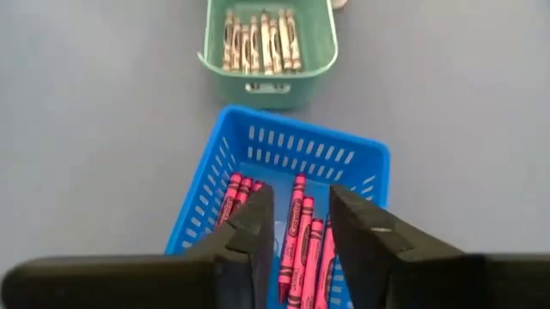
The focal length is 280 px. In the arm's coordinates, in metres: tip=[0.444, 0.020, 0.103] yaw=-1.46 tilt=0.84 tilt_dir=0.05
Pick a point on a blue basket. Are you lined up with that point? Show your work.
Blue basket: at (296, 148)
Going straight down, the gripper lands at: (280, 244)
Offset right in the picture ≈ 0.009 m
Offset up in the picture ≈ 0.060 m
Picture right, in the arm's axes = (cos(yaw), sin(yaw)) = (cos(-1.46), sin(-1.46)) = (0.111, -0.994)
Picture up, in the arm's axes = (-sin(yaw), cos(yaw)) = (0.994, 0.111)
Move = offset right * picture right + offset up * picture up = 0.009 * (0.111, -0.994) + 0.060 * (0.994, 0.111) = (0.061, -0.002) m
New position = tip + move = (0.444, 0.020) + (0.061, -0.002) = (0.505, 0.018) m
Length of the move = sqrt(0.061^2 + (-0.002)^2) = 0.061 m
Lined up (within 0.02 m)? 0.061 >= 0.02, so no
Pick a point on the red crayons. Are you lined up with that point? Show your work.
Red crayons: at (300, 236)
Going straight down, the gripper lands at: (280, 244)
Offset right in the picture ≈ 0.014 m
Offset up in the picture ≈ 0.006 m
Picture right, in the arm's axes = (cos(yaw), sin(yaw)) = (cos(-1.46), sin(-1.46)) = (0.111, -0.994)
Picture up, in the arm's axes = (-sin(yaw), cos(yaw)) = (0.994, 0.111)
Move = offset right * picture right + offset up * picture up = 0.014 * (0.111, -0.994) + 0.006 * (0.994, 0.111) = (0.008, -0.013) m
New position = tip + move = (0.444, 0.020) + (0.008, -0.013) = (0.452, 0.007) m
Length of the move = sqrt(0.008^2 + (-0.013)^2) = 0.015 m
Lined up (within 0.02 m)? 0.015 < 0.02, so yes
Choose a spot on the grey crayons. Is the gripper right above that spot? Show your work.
Grey crayons: at (260, 39)
Going straight down, the gripper lands at: (280, 244)
Offset right in the picture ≈ -0.018 m
Offset up in the picture ≈ 0.194 m
Picture right, in the arm's axes = (cos(yaw), sin(yaw)) = (cos(-1.46), sin(-1.46)) = (0.111, -0.994)
Picture up, in the arm's axes = (-sin(yaw), cos(yaw)) = (0.994, 0.111)
Move = offset right * picture right + offset up * picture up = -0.018 * (0.111, -0.994) + 0.194 * (0.994, 0.111) = (0.191, 0.039) m
New position = tip + move = (0.444, 0.020) + (0.191, 0.039) = (0.635, 0.059) m
Length of the move = sqrt(0.191^2 + 0.039^2) = 0.195 m
Lined up (within 0.02 m)? 0.195 >= 0.02, so no
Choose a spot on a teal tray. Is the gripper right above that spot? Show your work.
Teal tray: at (267, 86)
Going straight down, the gripper lands at: (280, 244)
Offset right in the picture ≈ -0.012 m
Offset up in the picture ≈ 0.108 m
Picture right, in the arm's axes = (cos(yaw), sin(yaw)) = (cos(-1.46), sin(-1.46)) = (0.111, -0.994)
Picture up, in the arm's axes = (-sin(yaw), cos(yaw)) = (0.994, 0.111)
Move = offset right * picture right + offset up * picture up = -0.012 * (0.111, -0.994) + 0.108 * (0.994, 0.111) = (0.106, 0.024) m
New position = tip + move = (0.444, 0.020) + (0.106, 0.024) = (0.550, 0.044) m
Length of the move = sqrt(0.106^2 + 0.024^2) = 0.109 m
Lined up (within 0.02 m)? 0.109 >= 0.02, so no
